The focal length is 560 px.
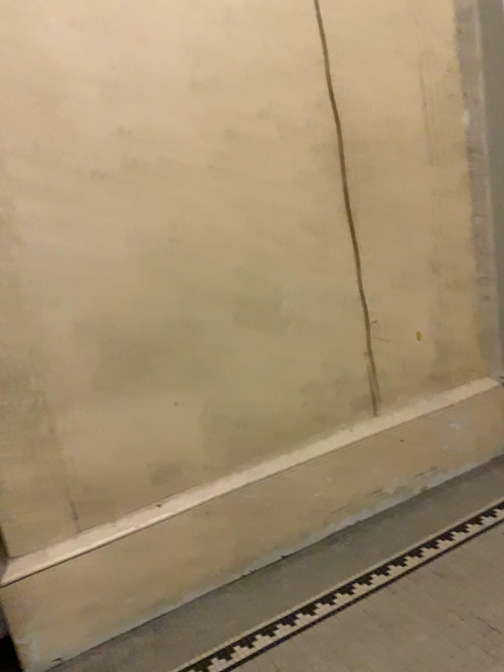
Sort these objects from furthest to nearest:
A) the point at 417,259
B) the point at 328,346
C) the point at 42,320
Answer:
the point at 417,259 → the point at 328,346 → the point at 42,320

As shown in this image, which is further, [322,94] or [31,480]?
[322,94]

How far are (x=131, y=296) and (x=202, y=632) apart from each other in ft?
3.80

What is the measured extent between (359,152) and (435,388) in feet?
3.68

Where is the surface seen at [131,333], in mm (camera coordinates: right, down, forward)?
(-408, 16, 1905)

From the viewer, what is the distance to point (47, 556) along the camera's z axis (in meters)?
1.82

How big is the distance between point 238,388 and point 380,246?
33.4 inches

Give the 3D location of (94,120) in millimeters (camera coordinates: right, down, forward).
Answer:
(-489, -651, 1749)

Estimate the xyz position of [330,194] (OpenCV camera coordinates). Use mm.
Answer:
(314, -527, 2189)

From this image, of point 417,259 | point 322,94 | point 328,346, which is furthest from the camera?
point 417,259

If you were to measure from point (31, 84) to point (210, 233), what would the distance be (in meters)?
0.72

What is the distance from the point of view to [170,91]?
185cm

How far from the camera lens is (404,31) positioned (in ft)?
7.32

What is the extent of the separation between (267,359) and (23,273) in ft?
3.06

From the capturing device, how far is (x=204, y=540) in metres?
2.08

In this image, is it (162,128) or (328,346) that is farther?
(328,346)

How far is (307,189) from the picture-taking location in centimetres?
214

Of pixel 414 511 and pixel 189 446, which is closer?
pixel 189 446

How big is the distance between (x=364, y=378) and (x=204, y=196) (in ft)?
3.40

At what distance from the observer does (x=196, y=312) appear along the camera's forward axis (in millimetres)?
2002

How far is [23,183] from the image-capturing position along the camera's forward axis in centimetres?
168

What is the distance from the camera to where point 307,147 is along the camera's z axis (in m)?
2.11

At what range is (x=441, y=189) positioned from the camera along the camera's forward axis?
2.44 m
